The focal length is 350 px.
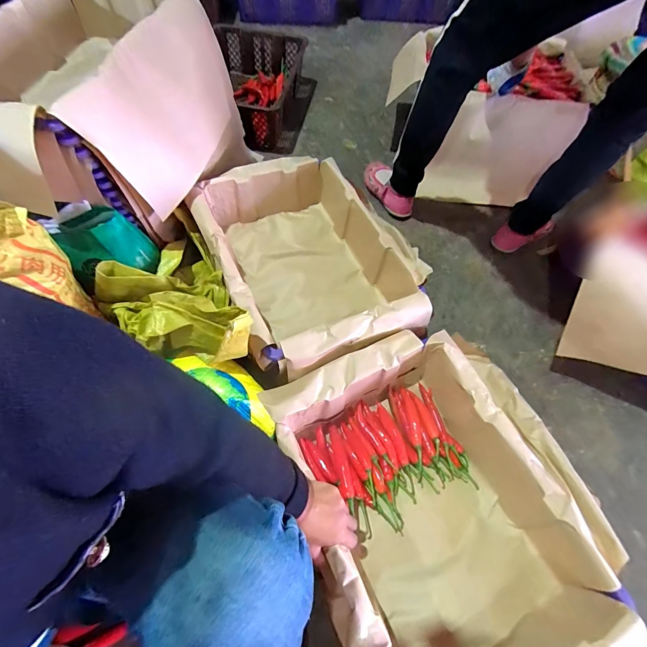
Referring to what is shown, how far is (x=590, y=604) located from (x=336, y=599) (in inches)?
14.24

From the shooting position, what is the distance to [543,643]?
0.485 m

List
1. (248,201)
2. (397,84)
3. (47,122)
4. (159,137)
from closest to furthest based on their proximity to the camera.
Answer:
(47,122) → (248,201) → (159,137) → (397,84)

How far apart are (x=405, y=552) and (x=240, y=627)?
1.550 feet

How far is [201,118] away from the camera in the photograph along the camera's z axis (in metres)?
0.916

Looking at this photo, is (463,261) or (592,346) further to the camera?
(463,261)

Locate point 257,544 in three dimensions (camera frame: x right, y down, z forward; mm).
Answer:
(-45, 152, 239)

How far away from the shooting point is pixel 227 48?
139.9 cm

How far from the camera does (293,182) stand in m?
0.886

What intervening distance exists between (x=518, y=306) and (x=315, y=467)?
0.659 metres

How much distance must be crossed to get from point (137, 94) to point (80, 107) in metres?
0.175

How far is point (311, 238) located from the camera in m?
0.899

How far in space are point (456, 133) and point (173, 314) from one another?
95.1cm

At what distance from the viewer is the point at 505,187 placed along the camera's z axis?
105.1 cm

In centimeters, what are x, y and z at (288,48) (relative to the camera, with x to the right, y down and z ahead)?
(-13.4, -106.4, 134.5)

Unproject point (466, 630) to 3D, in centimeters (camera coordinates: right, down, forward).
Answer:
(21.9, 46.8, 52.9)

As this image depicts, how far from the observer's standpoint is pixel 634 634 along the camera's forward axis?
17.88 inches

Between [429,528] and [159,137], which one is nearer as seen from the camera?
[429,528]

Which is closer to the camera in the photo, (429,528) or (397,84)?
(429,528)

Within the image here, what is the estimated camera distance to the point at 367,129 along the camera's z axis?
1392 mm

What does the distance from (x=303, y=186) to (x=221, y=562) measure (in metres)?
0.850

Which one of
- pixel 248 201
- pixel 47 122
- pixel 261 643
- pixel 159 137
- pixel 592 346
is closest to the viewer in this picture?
pixel 261 643

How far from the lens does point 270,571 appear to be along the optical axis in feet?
0.756
